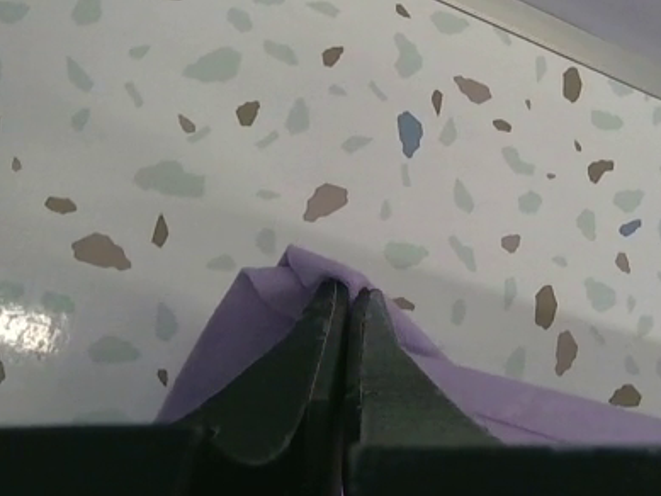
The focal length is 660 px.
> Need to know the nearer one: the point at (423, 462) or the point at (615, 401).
the point at (423, 462)
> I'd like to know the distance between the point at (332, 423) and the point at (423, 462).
0.051 meters
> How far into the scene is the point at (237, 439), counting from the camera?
0.072 meters
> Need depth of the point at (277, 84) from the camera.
0.281 meters
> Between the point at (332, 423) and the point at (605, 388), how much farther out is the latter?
0.226 meters
